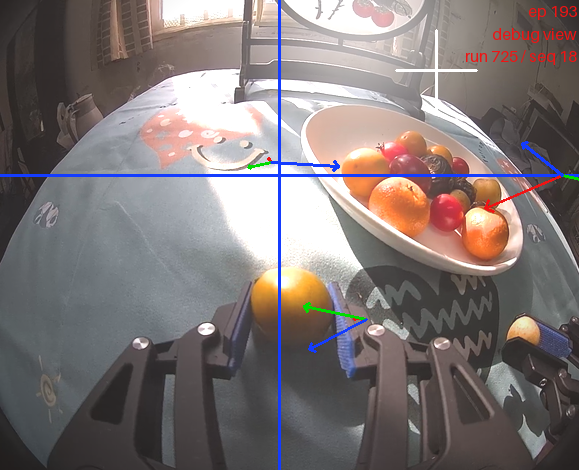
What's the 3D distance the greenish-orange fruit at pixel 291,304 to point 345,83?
roughly 42.9 cm
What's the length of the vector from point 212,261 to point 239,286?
roughly 2.4 cm
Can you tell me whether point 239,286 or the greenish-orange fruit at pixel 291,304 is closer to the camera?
the greenish-orange fruit at pixel 291,304
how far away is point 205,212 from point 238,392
roughly 12.2 cm
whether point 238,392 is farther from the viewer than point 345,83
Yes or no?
no
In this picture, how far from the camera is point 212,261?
roughly 13.5 cm
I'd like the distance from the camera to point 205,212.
roughly 15.8 cm
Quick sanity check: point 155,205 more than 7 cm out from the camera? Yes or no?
yes
